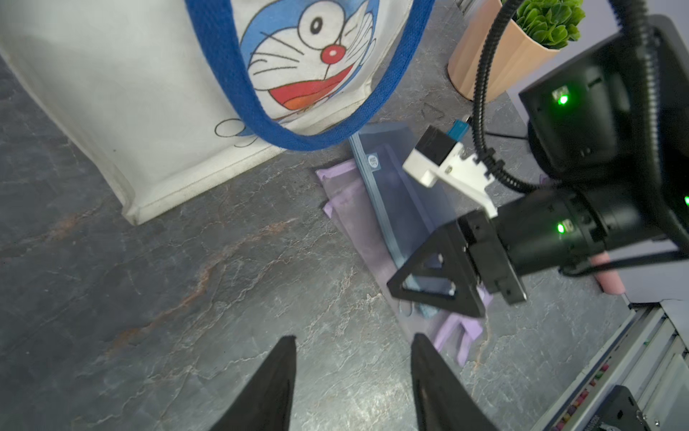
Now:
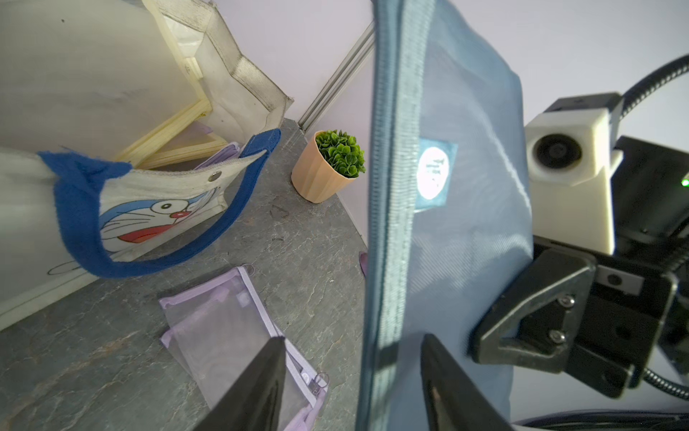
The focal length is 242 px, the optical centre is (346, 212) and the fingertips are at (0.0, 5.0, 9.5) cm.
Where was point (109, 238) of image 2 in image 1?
[260, 89]
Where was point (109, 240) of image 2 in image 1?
[260, 92]
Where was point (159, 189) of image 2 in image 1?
out of view
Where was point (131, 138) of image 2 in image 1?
out of view
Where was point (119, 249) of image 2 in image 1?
[273, 114]
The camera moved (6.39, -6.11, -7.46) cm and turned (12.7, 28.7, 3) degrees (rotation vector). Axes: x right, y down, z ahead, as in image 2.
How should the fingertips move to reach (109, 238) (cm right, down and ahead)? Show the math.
Match in image 1: (260, 89)
Lens distortion: small
Corrected for the turn = (260, 89) rotated by (-12.7, -28.7, -3) degrees = (88, 127)
Parallax in y = 127 - 238 = -111 px
Pixels from centre = 127 - 212 = -85 px
Depth = (focal length × move down - pixels from centre × move ahead) / parallax = (242 × (-6.11) - (-85) × (-7.46)) / (-111) = (-1478.62 - 634.1) / (-111) = -2112.72 / (-111) = 19.0 cm
Right of the camera ≈ -18.7 cm
Down from the camera ≈ 1.9 cm
Offset = (right, down, depth) - fingertips = (-18.7, 1.9, 19.0) - (0.0, 5.0, 9.5) = (-18.7, -3.1, 9.5) cm
Between the fingers? no
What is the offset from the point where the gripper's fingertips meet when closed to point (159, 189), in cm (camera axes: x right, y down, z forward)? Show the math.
Match in image 1: out of view, so can't triangulate
Estimated depth ≈ 17.0 cm
Right of the camera = (x - centre x) × depth / focal length = (159 - 346) × 17.0 / 242 = -13.1 cm
Down from the camera = (y - centre y) × depth / focal length = (189 - 212) × 17.0 / 242 = -1.6 cm
Offset = (right, down, depth) - fingertips = (-13.1, -1.6, 17.0) - (0.0, 5.0, 9.5) = (-13.1, -6.6, 7.5) cm
Between the fingers? no
